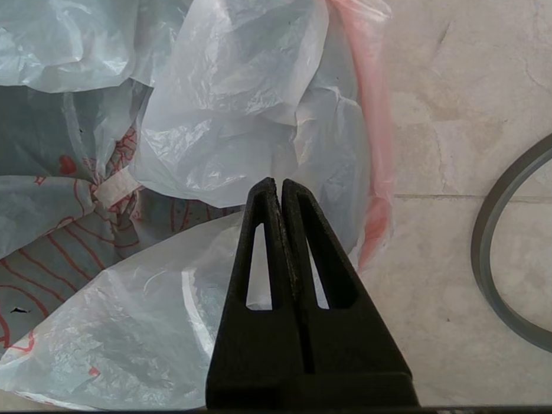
Question: Given point [531, 102] and point [52, 231], return the one farther from the camera.
Answer: The more distant is point [531, 102].

Question: I'd like the distance from the camera to point [446, 326]. (in cm)
Answer: Point [446, 326] sits about 43.6 cm away.

Question: How far from point [424, 48] is point [52, 231] in cm?
Answer: 34.2 cm or so.

Question: Give the depth of point [506, 69] relative to the camera. (in cm)
Answer: Estimated at 34.7 cm.

Question: Which one is more in the foreground, point [32, 73] or point [424, 48]?
Answer: Point [32, 73], I think.

Question: Where along the depth axis is point [538, 33], counting from the camera in cm?
Answer: Roughly 33.5 cm.

Question: Tell me the distance between point [506, 69] and point [531, 102]. (in cm)
Answer: Roughly 3.7 cm.

Question: Compute the norm of the vector from point [446, 326] to point [32, 73]. (in cm)
Answer: ~44.7 cm

